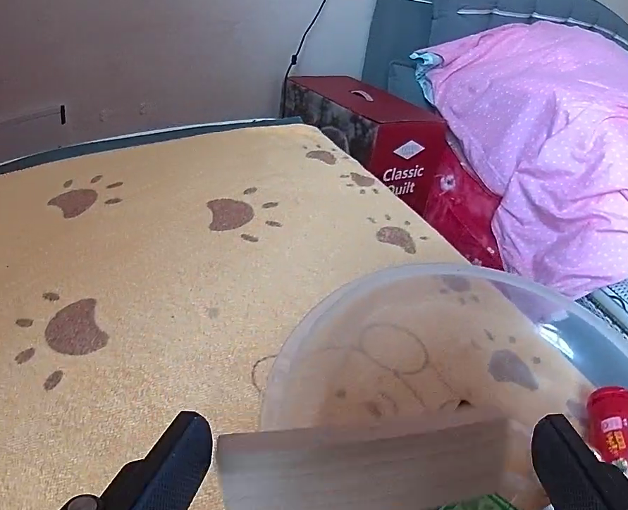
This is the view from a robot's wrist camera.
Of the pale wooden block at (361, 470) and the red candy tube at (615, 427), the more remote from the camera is the red candy tube.
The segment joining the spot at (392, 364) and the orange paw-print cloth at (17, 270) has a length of 9.8 inches.
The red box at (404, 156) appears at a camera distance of 47.7 inches.
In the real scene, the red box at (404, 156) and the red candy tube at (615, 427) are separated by 43.9 inches, point to point.
